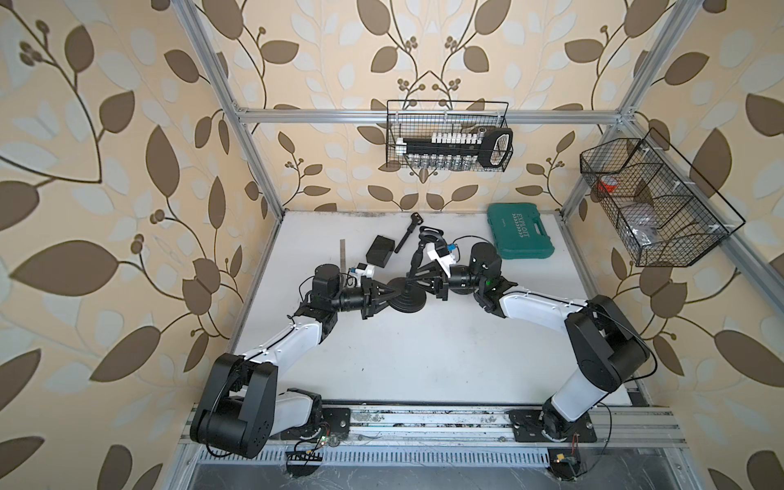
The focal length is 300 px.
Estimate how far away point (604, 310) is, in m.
0.490
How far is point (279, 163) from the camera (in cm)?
109.2
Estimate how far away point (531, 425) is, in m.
0.732
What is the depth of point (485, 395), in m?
0.801
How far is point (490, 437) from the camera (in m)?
0.740
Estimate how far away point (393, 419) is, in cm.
76.1
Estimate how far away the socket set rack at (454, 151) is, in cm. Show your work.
Actual span: about 10.5 cm
Opposite edges: (454, 133), (454, 169)
Span in the image = 169 - 133 = 36 px
Depth = focal length * actual span / span in the image = 300 * 10.5 / 36 = 87.5 cm
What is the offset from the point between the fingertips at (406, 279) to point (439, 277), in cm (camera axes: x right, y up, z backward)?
7.8, 0.8, 3.9
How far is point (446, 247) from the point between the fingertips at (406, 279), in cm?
14.0
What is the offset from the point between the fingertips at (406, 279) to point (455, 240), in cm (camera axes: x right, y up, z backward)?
11.2, 9.8, 7.1
